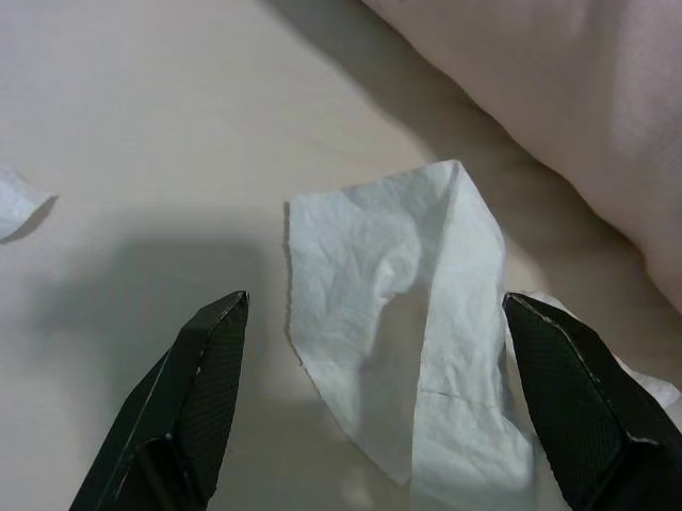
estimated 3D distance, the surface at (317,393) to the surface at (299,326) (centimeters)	1.9
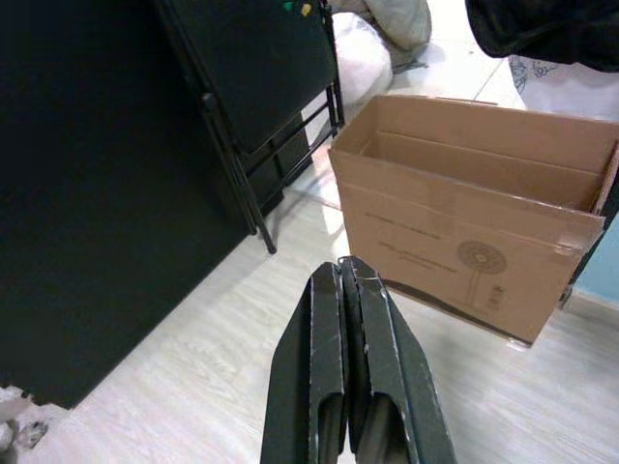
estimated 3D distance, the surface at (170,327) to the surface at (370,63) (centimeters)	102.5
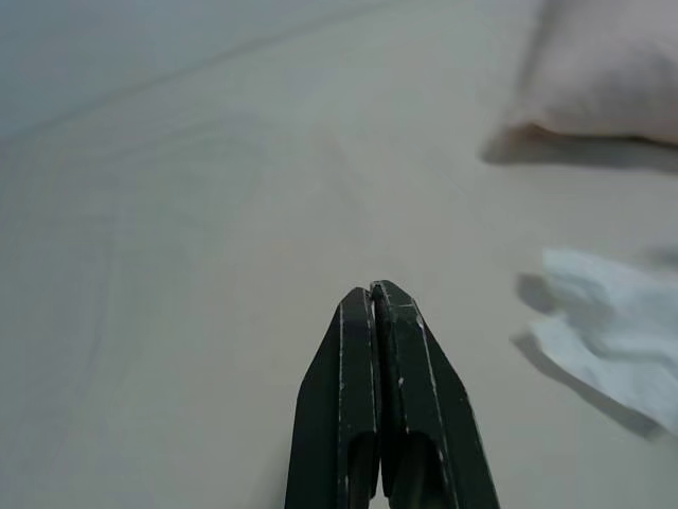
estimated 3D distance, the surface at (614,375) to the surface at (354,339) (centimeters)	19.3
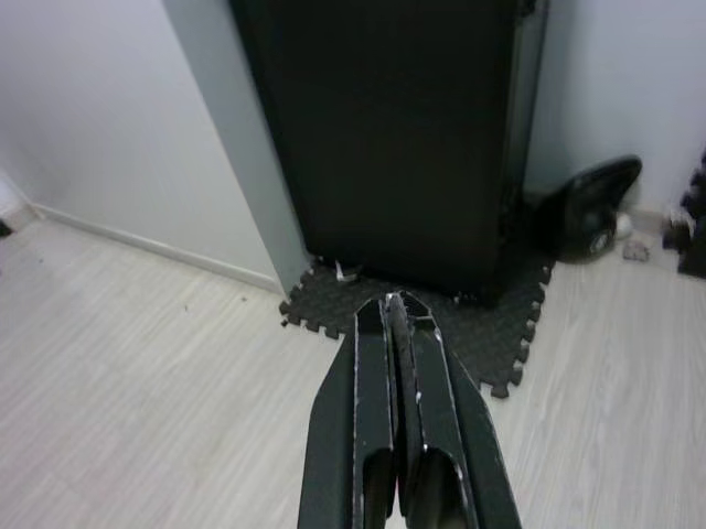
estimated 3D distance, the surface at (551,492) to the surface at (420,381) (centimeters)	86.5
